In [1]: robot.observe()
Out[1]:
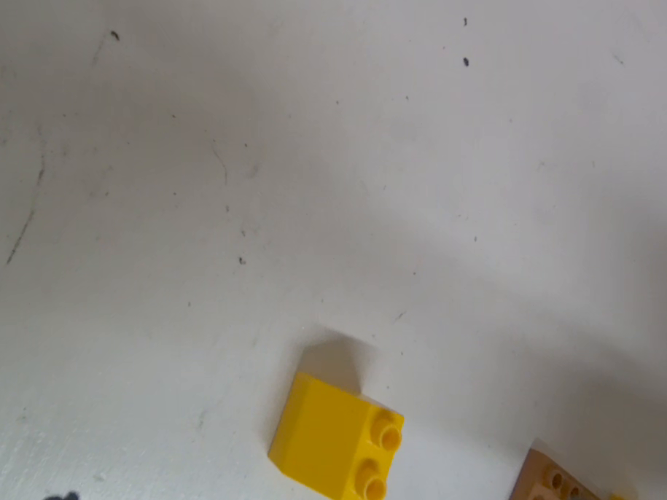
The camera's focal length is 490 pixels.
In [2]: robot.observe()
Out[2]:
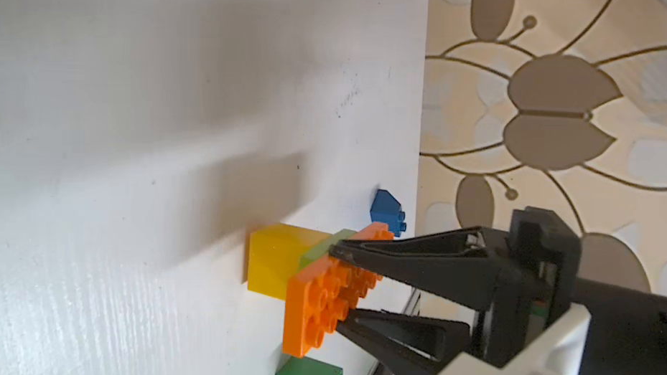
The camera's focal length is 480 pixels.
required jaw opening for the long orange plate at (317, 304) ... 5 centimeters
